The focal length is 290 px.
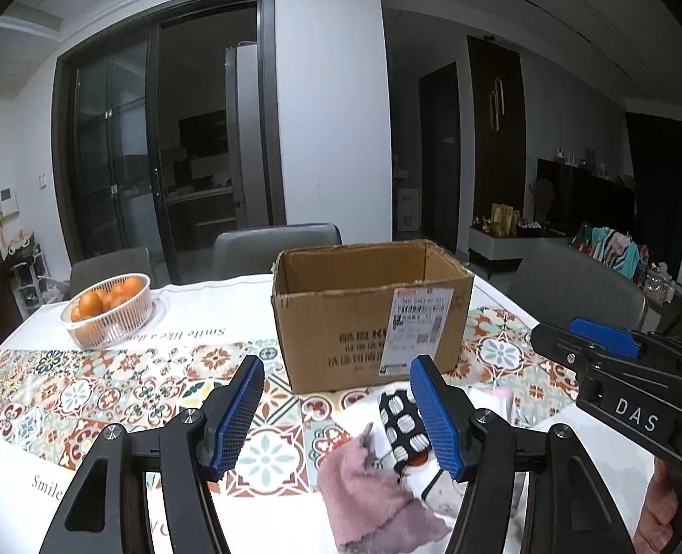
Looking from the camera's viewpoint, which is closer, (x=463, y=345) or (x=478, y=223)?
(x=463, y=345)

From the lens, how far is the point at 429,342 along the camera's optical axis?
0.34 m

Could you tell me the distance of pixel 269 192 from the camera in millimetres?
1472

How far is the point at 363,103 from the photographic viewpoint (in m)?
1.32

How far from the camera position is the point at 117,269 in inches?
27.10

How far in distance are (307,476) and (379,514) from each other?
90 mm

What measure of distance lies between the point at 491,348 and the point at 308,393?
300 millimetres

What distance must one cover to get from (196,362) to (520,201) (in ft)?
10.10

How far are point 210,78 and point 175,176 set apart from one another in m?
1.36

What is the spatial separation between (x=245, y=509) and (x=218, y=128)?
3.73m

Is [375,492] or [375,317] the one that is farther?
[375,317]

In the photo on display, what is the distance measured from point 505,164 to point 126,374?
3.02 meters

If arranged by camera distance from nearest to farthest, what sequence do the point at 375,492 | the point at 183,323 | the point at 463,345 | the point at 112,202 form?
the point at 375,492
the point at 463,345
the point at 183,323
the point at 112,202

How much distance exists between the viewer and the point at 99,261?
678mm

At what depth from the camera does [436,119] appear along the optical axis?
2.84m

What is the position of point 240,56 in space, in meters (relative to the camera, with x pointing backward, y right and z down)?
(-1.269, -0.591, -1.325)

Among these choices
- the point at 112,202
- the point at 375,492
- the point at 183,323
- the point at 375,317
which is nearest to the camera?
the point at 375,492

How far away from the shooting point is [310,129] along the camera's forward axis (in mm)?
1336

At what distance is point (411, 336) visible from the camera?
33.3 centimetres

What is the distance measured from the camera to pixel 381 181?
59.12 inches

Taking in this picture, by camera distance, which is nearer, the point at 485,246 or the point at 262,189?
the point at 262,189

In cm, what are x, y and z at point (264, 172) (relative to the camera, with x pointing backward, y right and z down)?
(-145.6, -41.2, -57.2)

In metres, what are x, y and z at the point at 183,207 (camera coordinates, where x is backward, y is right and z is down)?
(-3.087, -1.921, -0.870)
